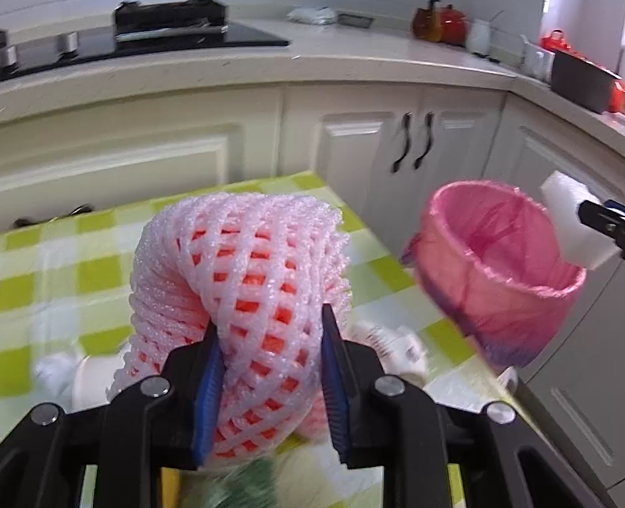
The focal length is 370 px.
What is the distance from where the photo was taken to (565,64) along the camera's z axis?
0.60 m

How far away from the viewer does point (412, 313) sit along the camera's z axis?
40.4cm

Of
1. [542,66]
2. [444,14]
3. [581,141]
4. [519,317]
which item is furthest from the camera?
[444,14]

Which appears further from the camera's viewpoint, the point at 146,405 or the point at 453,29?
the point at 453,29

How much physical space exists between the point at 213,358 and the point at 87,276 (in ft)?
1.19

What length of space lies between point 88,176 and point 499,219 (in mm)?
622

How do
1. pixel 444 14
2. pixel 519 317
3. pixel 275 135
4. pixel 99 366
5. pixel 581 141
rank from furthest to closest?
pixel 444 14 → pixel 581 141 → pixel 275 135 → pixel 519 317 → pixel 99 366

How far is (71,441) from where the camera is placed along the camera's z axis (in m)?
0.06

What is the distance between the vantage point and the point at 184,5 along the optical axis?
0.54m

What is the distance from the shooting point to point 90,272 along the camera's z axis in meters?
0.38

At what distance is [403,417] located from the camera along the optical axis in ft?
0.23

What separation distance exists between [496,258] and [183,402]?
600mm

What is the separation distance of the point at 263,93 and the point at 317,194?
0.17m

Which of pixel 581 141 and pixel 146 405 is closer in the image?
pixel 146 405

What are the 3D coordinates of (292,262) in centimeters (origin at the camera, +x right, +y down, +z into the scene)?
(-0.6, 0.3, 11.8)

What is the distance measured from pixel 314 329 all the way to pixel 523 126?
0.88 metres

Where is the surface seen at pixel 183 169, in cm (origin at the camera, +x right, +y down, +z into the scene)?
(-19.0, -12.4, 51.6)

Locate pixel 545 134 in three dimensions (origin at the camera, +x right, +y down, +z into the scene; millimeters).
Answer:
(545, -258, 705)

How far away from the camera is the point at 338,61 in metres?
0.49

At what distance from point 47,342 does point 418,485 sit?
374mm

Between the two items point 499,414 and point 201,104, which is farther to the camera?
point 201,104

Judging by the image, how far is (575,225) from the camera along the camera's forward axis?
25.4cm

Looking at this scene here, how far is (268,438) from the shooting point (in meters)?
0.11
